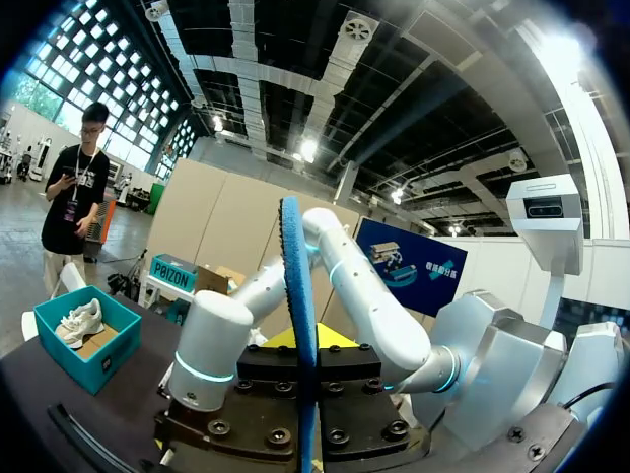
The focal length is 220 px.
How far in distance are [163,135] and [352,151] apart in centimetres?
808.1

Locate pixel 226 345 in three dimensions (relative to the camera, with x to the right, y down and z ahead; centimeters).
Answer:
(-11.7, 14.5, 24.2)

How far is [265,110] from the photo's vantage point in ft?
20.81

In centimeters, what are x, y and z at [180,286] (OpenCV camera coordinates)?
(-105.3, 38.6, 140.4)

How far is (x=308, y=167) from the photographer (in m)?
8.66

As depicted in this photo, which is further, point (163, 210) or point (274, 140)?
point (274, 140)

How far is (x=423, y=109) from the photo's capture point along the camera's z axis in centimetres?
383.0

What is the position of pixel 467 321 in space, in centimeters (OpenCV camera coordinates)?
(37.5, 20.4, 39.8)

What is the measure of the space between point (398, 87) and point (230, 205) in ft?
15.70

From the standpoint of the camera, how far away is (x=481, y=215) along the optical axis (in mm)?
6840

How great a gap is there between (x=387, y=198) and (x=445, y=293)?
7903 mm

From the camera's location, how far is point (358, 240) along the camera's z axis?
77.84 inches

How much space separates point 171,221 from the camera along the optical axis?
2.12 m

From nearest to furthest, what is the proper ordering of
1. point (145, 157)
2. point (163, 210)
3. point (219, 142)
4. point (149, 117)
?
1. point (163, 210)
2. point (149, 117)
3. point (145, 157)
4. point (219, 142)

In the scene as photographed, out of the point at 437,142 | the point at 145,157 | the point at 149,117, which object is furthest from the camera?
the point at 145,157

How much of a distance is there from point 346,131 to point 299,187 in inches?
120.36

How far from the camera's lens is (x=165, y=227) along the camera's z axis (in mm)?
2107

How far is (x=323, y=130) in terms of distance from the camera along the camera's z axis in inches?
245.92

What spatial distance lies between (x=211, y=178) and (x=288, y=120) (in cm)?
586.3

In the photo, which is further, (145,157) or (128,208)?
(145,157)

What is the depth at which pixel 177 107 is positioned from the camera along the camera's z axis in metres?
6.89

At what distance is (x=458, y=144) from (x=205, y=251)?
658.9 centimetres
